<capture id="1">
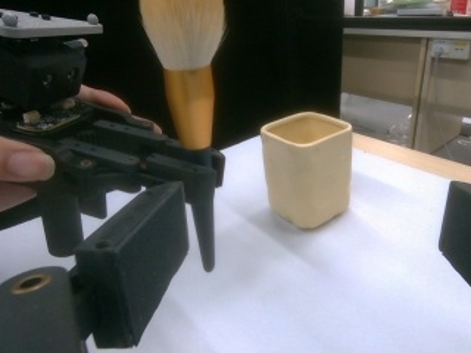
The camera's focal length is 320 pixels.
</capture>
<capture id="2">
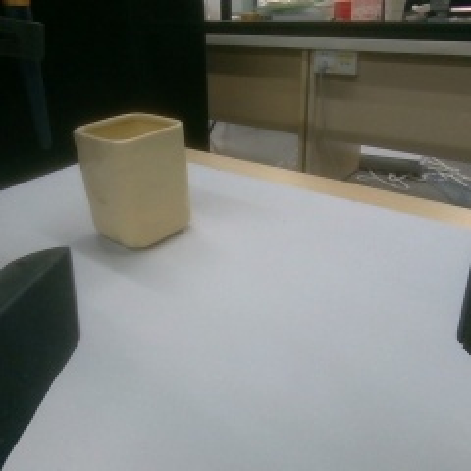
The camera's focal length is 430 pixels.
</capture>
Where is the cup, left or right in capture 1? Right
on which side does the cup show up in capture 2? Left
